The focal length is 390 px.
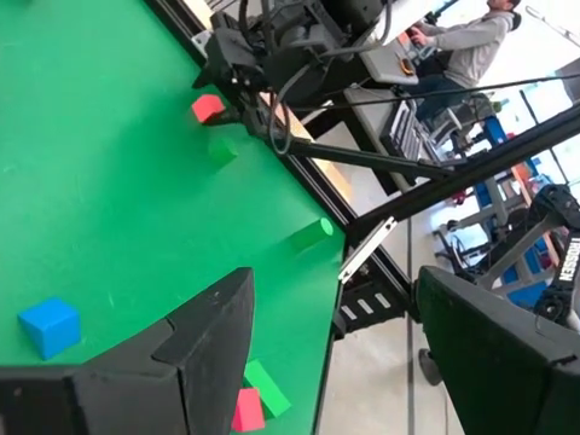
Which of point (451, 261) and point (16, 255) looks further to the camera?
point (451, 261)

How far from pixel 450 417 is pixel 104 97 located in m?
2.968

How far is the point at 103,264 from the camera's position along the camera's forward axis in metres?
0.364

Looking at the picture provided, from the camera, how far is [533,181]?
398.4cm

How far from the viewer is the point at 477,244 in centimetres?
381.2

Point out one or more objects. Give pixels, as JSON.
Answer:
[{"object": "person", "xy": [475, 36]}]

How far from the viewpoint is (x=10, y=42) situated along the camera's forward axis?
0.389 m

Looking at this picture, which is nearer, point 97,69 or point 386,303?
point 97,69

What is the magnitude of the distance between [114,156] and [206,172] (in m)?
0.130

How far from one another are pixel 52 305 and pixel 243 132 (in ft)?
1.365

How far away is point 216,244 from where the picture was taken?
1.604ft

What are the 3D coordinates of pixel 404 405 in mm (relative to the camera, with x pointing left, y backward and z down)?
(-674, -2273, 1107)

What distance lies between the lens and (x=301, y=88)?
0.437 meters

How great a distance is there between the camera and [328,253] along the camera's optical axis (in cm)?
68.6

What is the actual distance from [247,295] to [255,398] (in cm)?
34.5

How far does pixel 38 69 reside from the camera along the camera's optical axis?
1.312 feet

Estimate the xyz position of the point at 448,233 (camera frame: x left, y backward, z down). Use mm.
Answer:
(-1619, -3948, 166)

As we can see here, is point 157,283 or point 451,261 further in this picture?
point 451,261
